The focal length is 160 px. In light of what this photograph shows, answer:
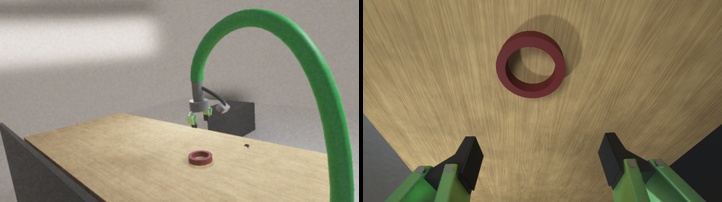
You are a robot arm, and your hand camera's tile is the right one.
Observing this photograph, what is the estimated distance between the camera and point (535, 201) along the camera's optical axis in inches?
25.87

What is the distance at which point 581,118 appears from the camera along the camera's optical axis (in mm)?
342

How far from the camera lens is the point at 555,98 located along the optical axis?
0.308m

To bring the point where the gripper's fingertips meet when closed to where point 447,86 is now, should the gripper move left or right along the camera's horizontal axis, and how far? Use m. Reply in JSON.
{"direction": "left", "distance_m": 0.170}

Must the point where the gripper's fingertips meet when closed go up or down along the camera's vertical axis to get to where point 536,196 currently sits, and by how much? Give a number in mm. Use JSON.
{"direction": "down", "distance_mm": 332}

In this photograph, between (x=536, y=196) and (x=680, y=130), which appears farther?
(x=536, y=196)

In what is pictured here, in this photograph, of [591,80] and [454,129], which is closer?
[591,80]

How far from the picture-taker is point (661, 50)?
0.245m

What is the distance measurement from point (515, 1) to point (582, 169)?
0.458m

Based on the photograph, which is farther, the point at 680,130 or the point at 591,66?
the point at 680,130

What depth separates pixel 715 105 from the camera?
315 mm

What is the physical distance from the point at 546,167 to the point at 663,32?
415mm

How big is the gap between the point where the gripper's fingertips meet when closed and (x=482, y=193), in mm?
630

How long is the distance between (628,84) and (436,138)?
0.440 meters

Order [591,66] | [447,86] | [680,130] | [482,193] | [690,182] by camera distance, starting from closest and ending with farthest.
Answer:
[591,66] < [447,86] < [680,130] < [690,182] < [482,193]

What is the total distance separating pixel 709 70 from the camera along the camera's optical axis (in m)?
0.266

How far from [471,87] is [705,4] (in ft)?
1.172

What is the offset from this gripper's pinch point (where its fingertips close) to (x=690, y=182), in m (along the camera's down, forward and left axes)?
(0.216, 0.383, -0.451)

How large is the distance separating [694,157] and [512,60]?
604mm

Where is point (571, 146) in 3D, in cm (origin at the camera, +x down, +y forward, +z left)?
(11.5, 40.9, -7.2)

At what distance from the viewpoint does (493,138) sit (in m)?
0.391

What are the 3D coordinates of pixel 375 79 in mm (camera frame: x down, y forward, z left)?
(-38, 286, 292)

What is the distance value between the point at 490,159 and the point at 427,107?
214 millimetres

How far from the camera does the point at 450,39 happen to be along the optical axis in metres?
0.239

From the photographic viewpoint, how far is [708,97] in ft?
0.990

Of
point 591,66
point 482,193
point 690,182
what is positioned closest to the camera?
point 591,66

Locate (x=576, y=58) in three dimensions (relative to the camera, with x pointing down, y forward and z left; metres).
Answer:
(-0.067, 0.255, -0.053)
